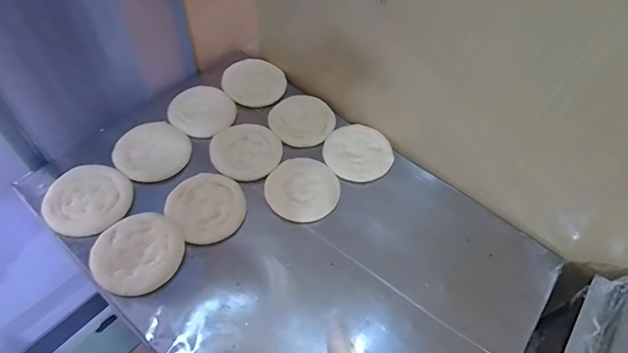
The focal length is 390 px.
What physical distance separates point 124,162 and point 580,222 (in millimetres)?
872

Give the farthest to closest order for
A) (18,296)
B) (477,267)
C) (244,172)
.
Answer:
(18,296) → (244,172) → (477,267)

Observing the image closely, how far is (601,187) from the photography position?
2.024 feet

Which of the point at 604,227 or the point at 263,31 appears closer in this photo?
the point at 604,227

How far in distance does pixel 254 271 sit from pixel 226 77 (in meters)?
0.483

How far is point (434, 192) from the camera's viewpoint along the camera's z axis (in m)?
0.817

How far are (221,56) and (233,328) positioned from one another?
70.1 cm

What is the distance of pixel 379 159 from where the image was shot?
852 millimetres

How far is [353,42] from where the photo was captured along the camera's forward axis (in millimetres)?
914

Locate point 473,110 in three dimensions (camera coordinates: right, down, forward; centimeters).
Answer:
(28.4, -11.8, 69.7)

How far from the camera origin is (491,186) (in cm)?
75.4

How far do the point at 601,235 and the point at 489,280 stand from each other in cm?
20.2

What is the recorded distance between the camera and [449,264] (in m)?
0.738

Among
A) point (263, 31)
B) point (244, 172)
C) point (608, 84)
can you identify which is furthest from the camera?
point (263, 31)

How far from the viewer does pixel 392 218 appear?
0.797 metres

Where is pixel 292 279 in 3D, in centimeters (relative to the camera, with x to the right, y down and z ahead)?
(-3.8, 18.5, 70.0)

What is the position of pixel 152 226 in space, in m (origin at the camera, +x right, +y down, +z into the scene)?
(-0.296, 0.091, 0.716)

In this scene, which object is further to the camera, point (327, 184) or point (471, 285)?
point (327, 184)

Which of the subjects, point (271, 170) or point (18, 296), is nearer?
point (271, 170)

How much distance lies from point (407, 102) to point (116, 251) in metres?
0.654

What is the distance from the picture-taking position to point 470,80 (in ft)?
2.192

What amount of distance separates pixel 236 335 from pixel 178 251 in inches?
7.19

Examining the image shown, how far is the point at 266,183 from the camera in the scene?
32.12 inches
